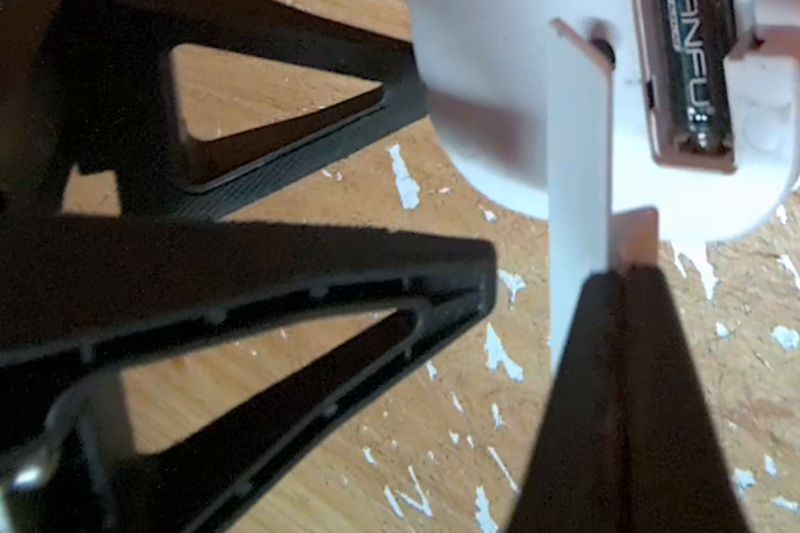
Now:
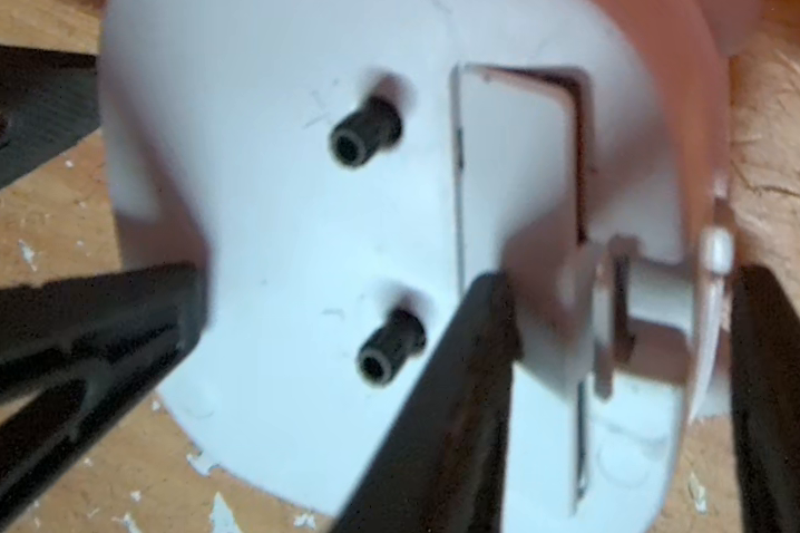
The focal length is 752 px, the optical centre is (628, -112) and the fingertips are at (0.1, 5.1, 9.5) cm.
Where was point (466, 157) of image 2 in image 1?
out of view
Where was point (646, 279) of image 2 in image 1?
out of view
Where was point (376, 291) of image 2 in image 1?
[573, 18]
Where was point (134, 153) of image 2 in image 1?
out of view
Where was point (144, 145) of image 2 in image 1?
out of view
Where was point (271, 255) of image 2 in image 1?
[510, 15]
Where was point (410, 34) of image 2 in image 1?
out of view
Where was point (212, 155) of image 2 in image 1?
out of view
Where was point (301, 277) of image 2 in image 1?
[531, 23]
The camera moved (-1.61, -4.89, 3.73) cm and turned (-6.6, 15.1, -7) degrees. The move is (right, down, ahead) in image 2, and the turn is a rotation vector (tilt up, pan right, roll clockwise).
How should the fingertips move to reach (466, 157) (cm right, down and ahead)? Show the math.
Same point in image 1: out of view, so can't triangulate
Estimated depth: about 9.5 cm
Right of the camera: about -2.0 cm
Down from the camera: about 3.2 cm
Offset = (right, down, depth) - fingertips = (-2.0, 3.2, 9.5) - (0.1, 5.1, 9.5) = (-2.1, -1.9, 0.0) cm
Would the fingertips close on that exact spot? maybe
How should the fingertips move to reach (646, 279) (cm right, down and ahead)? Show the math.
Same point in image 1: out of view, so can't triangulate
Estimated depth: about 9.4 cm
Right of the camera: about 0.2 cm
Down from the camera: about 4.5 cm
Offset = (right, down, depth) - fingertips = (0.2, 4.5, 9.4) - (0.1, 5.1, 9.5) = (0.1, -0.6, -0.1) cm
Would the fingertips close on that exact spot? yes
